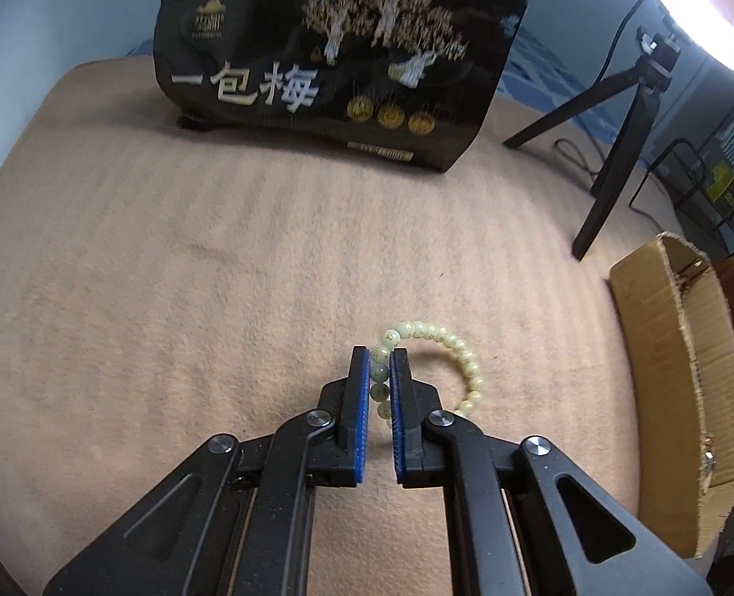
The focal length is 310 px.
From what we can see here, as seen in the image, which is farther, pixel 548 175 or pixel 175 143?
pixel 548 175

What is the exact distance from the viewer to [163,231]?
0.153 metres

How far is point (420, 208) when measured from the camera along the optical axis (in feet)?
0.642

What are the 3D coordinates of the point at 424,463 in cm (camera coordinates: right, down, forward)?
(1.4, 4.1, 6.9)

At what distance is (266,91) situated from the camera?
0.531 ft

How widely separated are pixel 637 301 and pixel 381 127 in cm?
22.5

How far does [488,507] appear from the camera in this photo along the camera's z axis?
0.049 m

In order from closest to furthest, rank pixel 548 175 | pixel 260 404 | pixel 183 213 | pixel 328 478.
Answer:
pixel 328 478, pixel 260 404, pixel 183 213, pixel 548 175

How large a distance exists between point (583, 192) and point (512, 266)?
174 mm

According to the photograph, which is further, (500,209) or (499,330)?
(500,209)

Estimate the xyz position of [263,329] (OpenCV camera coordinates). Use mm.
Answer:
(-49, 15, 144)

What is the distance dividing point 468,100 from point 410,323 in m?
0.139

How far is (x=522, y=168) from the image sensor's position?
0.247 m

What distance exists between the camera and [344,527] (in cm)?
11.3

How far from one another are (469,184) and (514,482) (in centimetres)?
20.8

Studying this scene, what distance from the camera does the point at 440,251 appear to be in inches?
7.24

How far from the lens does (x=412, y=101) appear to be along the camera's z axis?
0.162m

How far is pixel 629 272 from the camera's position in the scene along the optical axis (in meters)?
0.183

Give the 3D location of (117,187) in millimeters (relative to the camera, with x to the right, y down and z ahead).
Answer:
(-174, -72, 157)

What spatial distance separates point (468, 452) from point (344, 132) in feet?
0.626

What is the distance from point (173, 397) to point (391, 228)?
0.151 m

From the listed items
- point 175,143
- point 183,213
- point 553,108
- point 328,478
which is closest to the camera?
point 328,478

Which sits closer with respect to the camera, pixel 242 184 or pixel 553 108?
pixel 242 184
